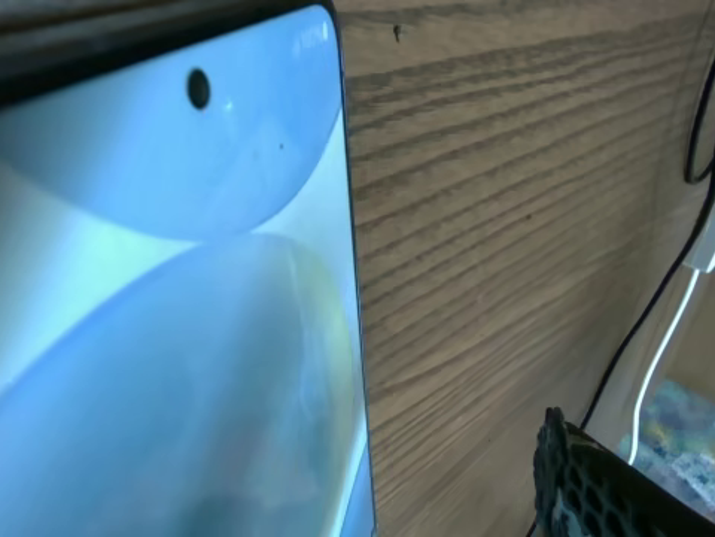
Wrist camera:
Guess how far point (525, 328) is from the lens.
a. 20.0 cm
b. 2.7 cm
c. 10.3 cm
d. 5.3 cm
a
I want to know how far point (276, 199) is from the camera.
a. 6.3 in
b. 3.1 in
b
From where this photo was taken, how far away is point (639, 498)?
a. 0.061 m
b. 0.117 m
a
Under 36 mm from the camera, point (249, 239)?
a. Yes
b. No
b
